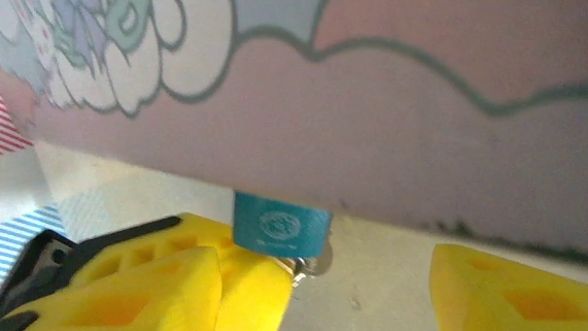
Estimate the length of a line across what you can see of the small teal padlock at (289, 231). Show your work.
True size ≈ 2.6 cm
Edge pixels: (233, 219), (326, 239)
Size in pixels = √((326 - 233)² + (239 - 219)²) = 95 px
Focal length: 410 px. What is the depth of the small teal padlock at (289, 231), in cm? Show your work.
Distance from the camera = focal length × true size / size in pixels = 410 × 2.6 / 95 = 11.2 cm
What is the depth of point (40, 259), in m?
0.15
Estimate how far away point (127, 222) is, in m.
0.33
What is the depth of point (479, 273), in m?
0.07
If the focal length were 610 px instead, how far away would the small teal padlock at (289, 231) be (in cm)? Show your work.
Distance from the camera = focal length × true size / size in pixels = 610 × 2.6 / 95 = 16.7 cm
